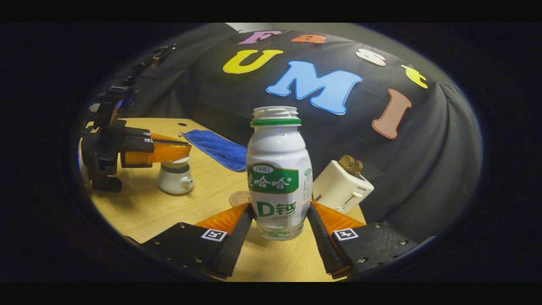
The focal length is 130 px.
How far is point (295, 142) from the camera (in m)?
0.098
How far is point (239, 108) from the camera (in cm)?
55.8
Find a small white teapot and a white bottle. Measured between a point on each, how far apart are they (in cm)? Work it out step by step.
Small white teapot: at (174, 180), depth ≈ 18.1 cm
White bottle: at (277, 169), depth ≈ 9.5 cm
Difference across the image ≈ 18.7 cm
Depth difference = 18.1 - 9.5 = 8.6 cm
Straight-line distance = √(difference across the image² + depth difference²) = √(18.7² + 8.6²) = 20.6 cm
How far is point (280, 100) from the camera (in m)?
0.481
